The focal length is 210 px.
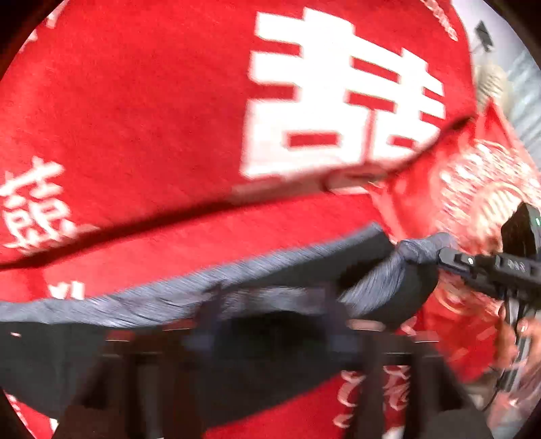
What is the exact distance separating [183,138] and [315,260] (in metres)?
0.24

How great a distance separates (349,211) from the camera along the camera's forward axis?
0.38 m

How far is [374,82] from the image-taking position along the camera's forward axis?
0.21 meters

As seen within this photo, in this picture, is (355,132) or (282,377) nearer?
(282,377)

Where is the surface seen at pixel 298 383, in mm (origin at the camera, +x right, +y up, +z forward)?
(31, -188, 205)

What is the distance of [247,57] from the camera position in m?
0.15

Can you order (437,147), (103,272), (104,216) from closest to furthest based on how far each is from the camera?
(104,216) → (103,272) → (437,147)

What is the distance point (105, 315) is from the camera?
0.631 feet

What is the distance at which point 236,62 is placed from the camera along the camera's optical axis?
0.15 meters

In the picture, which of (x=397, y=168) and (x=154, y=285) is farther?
(x=397, y=168)

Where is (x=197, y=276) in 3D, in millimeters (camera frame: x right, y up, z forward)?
(-98, -61, 257)

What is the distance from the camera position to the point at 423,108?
0.26 metres

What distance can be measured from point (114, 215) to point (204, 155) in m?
0.13

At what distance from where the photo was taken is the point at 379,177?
1.217ft

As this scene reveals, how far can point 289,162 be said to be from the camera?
0.26 metres

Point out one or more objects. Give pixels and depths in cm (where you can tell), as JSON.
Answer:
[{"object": "red cover", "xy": [152, 118], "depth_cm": 15.2}, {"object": "pants", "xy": [236, 297]}]

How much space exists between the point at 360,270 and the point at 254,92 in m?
0.29

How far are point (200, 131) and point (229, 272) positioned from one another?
177 mm
